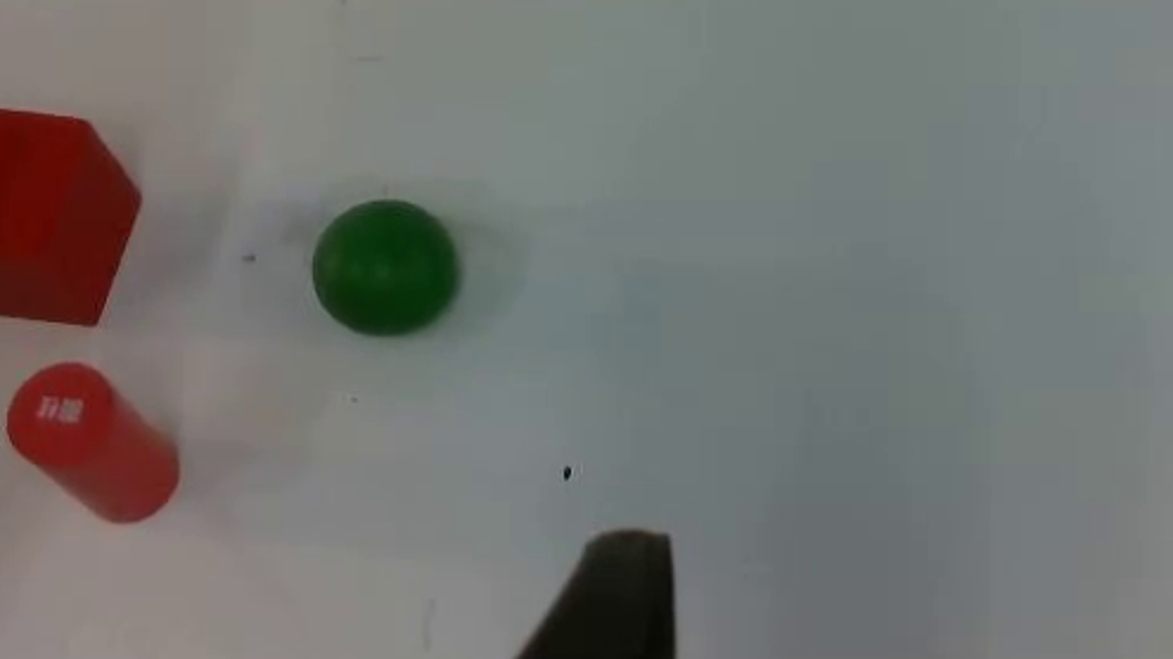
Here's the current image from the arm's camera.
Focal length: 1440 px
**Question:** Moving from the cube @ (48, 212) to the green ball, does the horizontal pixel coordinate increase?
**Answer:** yes

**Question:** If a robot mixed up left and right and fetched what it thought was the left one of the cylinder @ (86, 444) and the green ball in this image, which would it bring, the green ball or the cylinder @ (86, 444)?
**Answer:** the green ball

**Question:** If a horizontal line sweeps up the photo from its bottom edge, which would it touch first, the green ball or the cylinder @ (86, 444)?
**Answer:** the cylinder

